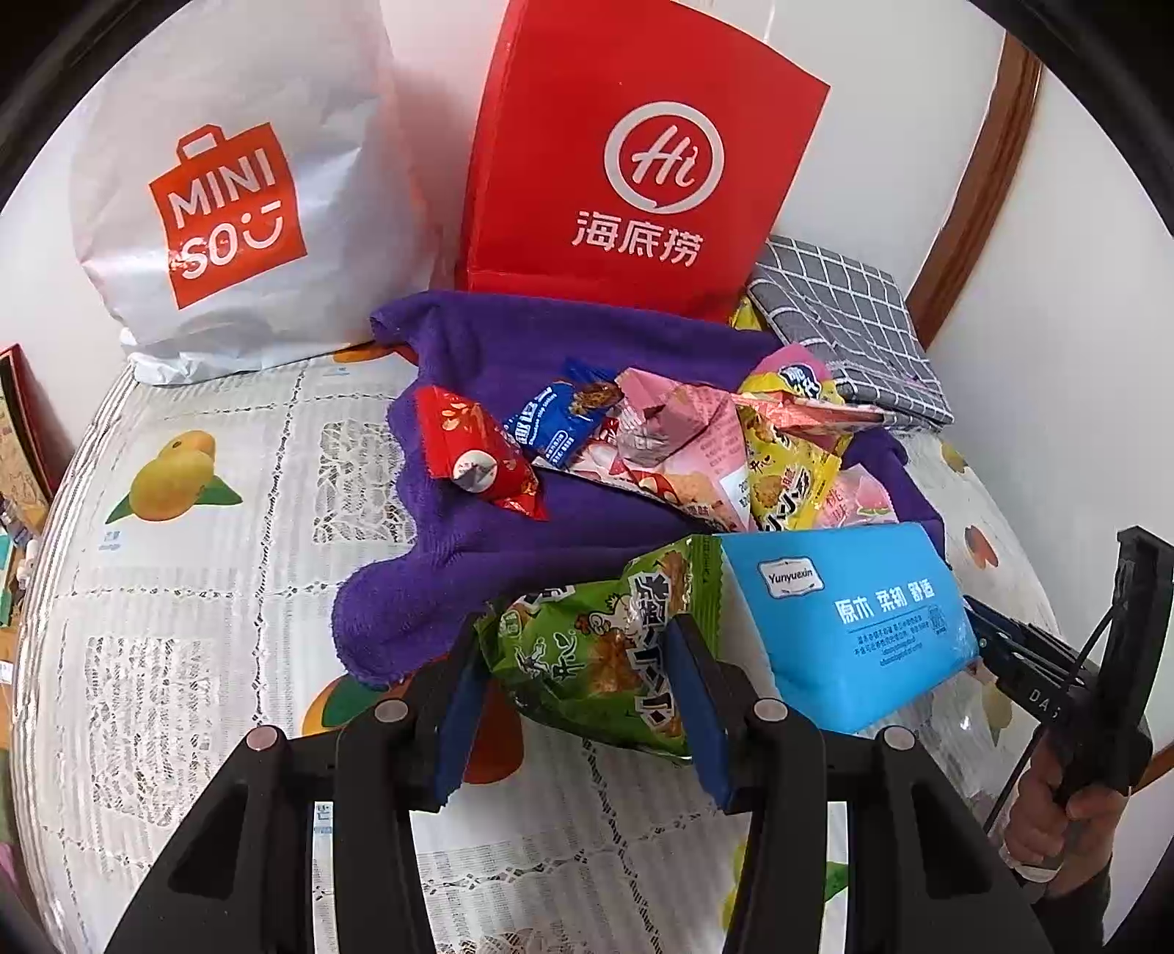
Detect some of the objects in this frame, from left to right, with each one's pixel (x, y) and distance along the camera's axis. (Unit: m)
purple towel: [390, 618]; 0.141 m
red snack packet: [463, 444]; 0.174 m
blue snack packet: [552, 426]; 0.217 m
pink snack bag: [668, 441]; 0.187 m
yellow snack bag: [745, 317]; 0.366 m
yellow snack bag: [790, 477]; 0.219 m
red snack packet: [806, 417]; 0.233 m
blue tissue pack: [847, 627]; 0.141 m
gray checkered cloth: [852, 315]; 0.424 m
pink snack bag: [855, 497]; 0.237 m
purple towel: [883, 456]; 0.292 m

